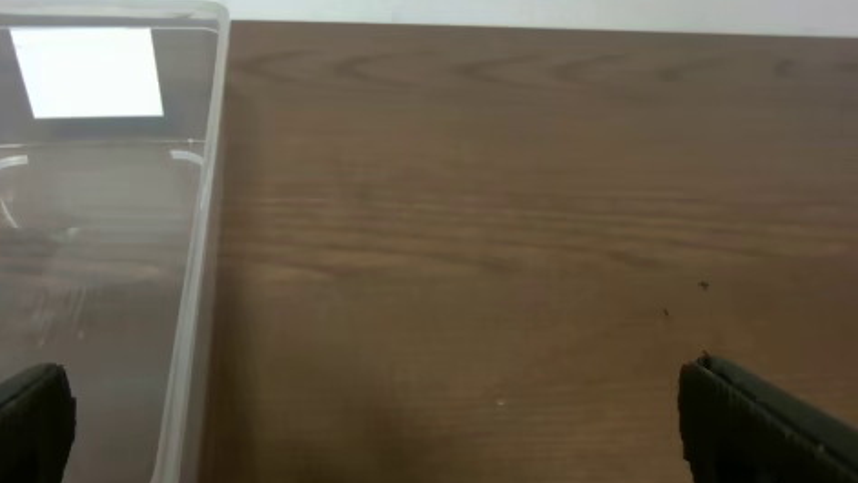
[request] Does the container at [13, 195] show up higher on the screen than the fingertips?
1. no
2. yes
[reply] 2. yes
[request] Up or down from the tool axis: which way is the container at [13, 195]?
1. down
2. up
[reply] 1. down
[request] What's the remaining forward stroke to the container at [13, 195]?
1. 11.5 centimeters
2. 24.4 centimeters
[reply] 2. 24.4 centimeters
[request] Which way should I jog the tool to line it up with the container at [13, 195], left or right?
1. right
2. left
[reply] 2. left
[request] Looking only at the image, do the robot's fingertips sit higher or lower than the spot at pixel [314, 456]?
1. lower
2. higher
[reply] 2. higher
